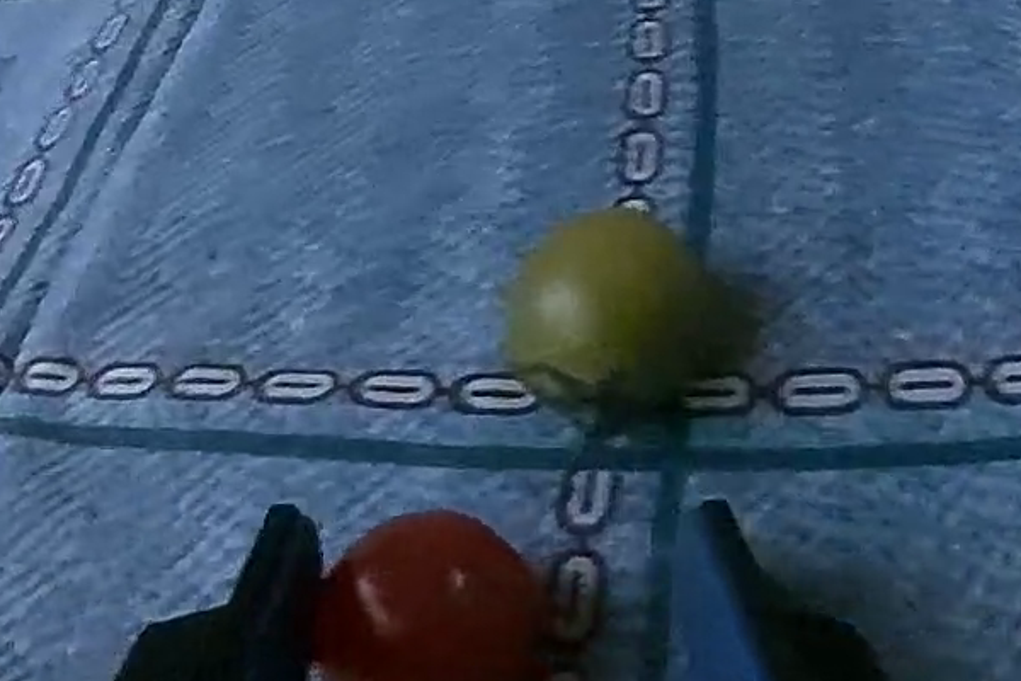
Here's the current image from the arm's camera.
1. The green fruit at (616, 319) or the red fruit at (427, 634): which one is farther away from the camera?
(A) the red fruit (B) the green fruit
(B)
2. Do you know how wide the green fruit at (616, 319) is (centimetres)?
2.8 centimeters.
